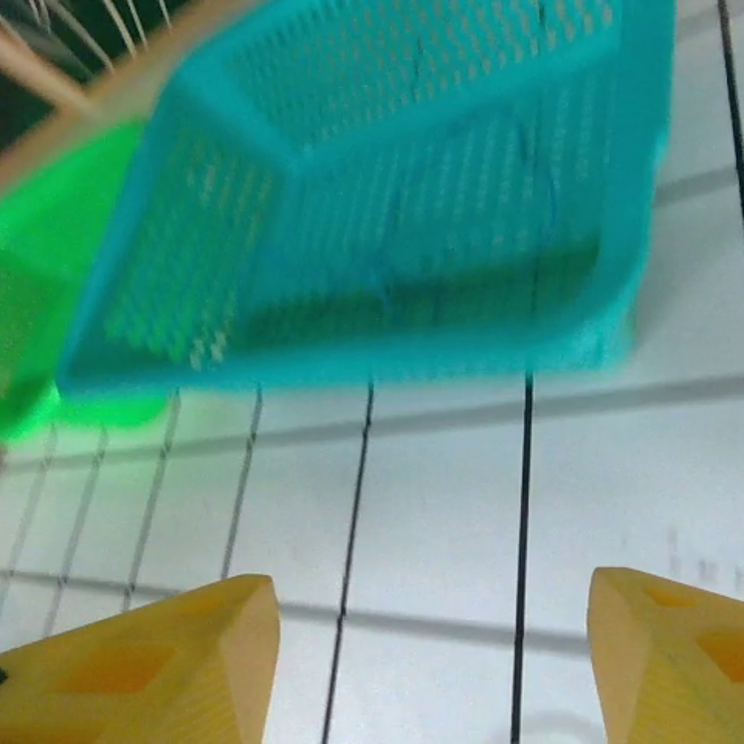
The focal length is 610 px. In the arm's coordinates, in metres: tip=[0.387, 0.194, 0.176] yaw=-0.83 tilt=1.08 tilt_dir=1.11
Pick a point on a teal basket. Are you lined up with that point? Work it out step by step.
Teal basket: pixel (380, 189)
Where the gripper would land if lowered vertically: (699, 663)
Gap right in the picture ~ -0.136 m
Gap up in the picture ~ 0.297 m
Picture right, in the arm's axes = (cos(yaw), sin(yaw)) = (cos(-0.83), sin(-0.83)) = (0.675, -0.738)
Picture up, in the arm's axes = (-sin(yaw), cos(yaw)) = (0.738, 0.675)
Move = gap right * picture right + gap up * picture up = -0.136 * (0.675, -0.738) + 0.297 * (0.738, 0.675) = (0.127, 0.301) m
Goal = tip + move = (0.387, 0.194) + (0.127, 0.301) = (0.514, 0.495) m
Distance to move = sqrt(0.127**2 + 0.301**2) = 0.327 m
Lined up (within 0.02 m)? 0.327 >= 0.02, so no
